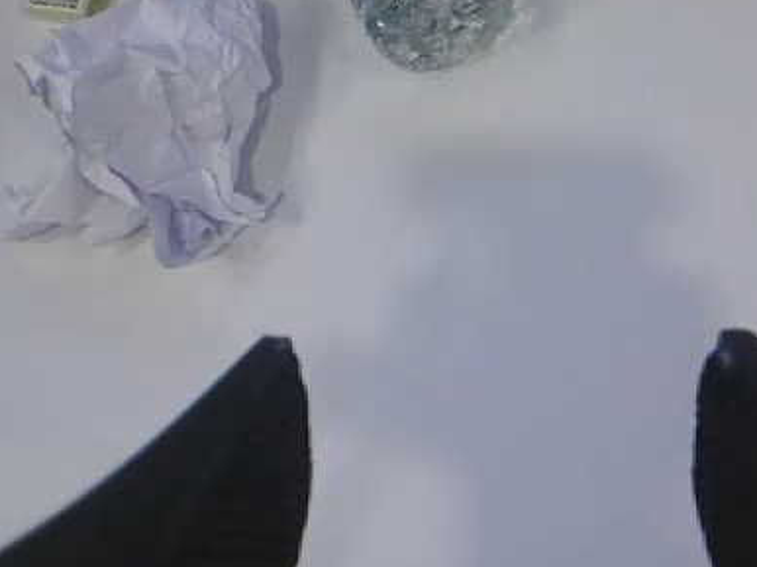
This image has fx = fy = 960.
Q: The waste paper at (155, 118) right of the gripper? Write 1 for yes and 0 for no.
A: 0
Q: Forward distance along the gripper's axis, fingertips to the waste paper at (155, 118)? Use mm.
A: roughly 224 millimetres
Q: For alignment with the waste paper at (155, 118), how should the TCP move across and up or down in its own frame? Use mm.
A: left: 117 millimetres, down: 56 millimetres
